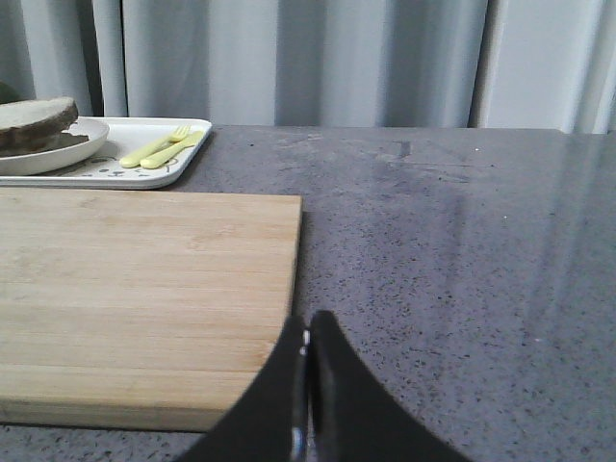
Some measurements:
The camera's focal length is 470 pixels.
**Report the depth value at the surface at <125, 342>. (Unit: m)**
Relative to the camera, the surface at <125, 342> sits at a depth of 0.229 m.

**Distance from camera to the surface at <219, 78>: does it exceed 1.3 m? Yes or no?**
no

**What's the range from the camera to the surface at <232, 312>, in m?**
The surface at <232, 312> is at a depth of 0.251 m.

**In three-dimensional space, how far apart are the surface at <219, 78> and the surface at <517, 443>, in m?**
From the surface at <219, 78> to the surface at <517, 443> it is 0.674 m.

**Please report the distance between the lens and the surface at <67, 271>. (Unit: m)**
The estimated depth of the surface at <67, 271> from the camera is 0.288 m.

